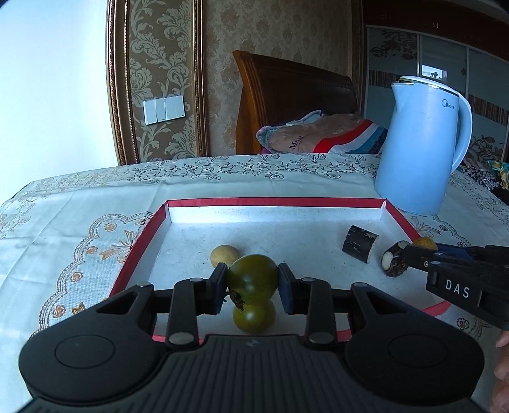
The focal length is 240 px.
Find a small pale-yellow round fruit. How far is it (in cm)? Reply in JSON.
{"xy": [224, 255], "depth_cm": 23.5}
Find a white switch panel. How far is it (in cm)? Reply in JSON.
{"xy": [164, 110], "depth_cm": 80.7}
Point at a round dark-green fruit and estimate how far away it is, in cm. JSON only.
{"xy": [252, 279], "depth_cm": 13.4}
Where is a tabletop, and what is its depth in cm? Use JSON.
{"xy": [80, 222], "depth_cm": 31.8}
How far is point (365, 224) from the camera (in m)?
0.316
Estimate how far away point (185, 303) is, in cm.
8.0
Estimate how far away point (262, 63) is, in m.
1.096
